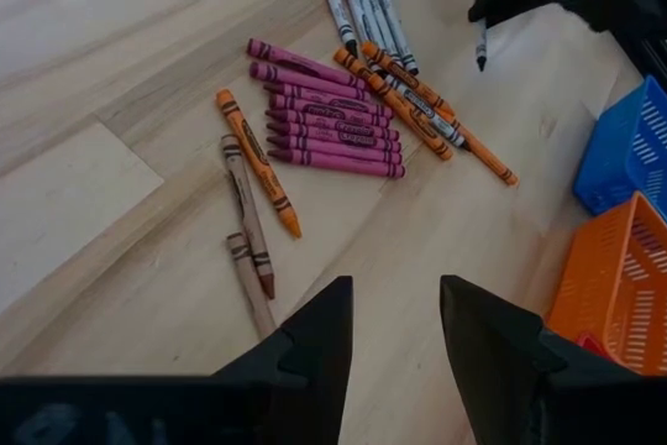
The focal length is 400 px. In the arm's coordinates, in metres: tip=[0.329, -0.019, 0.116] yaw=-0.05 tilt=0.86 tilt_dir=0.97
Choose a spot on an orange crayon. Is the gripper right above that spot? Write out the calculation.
Orange crayon: pixel (413, 116)
Going straight down, the gripper lands at: (263, 333)
Error right in the picture ≈ 0.088 m
Error up in the picture ≈ 0.153 m
Picture right, in the arm's axes = (cos(yaw), sin(yaw)) = (cos(-0.05), sin(-0.05)) = (0.999, -0.050)
Picture up, in the arm's axes = (-sin(yaw), cos(yaw)) = (0.050, 0.999)
Move = error right × picture right + error up × picture up = 0.088 × (0.999, -0.050) + 0.153 × (0.050, 0.999) = (0.096, 0.148) m
New position = tip + move = (0.329, -0.019) + (0.096, 0.148) = (0.425, 0.129) m
Length of the move = √(0.096² + 0.148²) = 0.176 m
Lined up (within 0.02 m)? 0.176 ≥ 0.02, so no
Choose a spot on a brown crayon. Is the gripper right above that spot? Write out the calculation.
Brown crayon: pixel (236, 241)
Going straight down, the gripper lands at: (263, 333)
Error right in the picture ≈ -0.020 m
Error up in the picture ≈ 0.044 m
Picture right, in the arm's axes = (cos(yaw), sin(yaw)) = (cos(-0.05), sin(-0.05)) = (0.999, -0.050)
Picture up, in the arm's axes = (-sin(yaw), cos(yaw)) = (0.050, 0.999)
Move = error right × picture right + error up × picture up = -0.020 × (0.999, -0.050) + 0.044 × (0.050, 0.999) = (-0.018, 0.045) m
New position = tip + move = (0.329, -0.019) + (-0.018, 0.045) = (0.311, 0.026) m
Length of the move = √((-0.018)² + 0.045²) = 0.048 m
Lined up (within 0.02 m)? 0.048 ≥ 0.02, so no
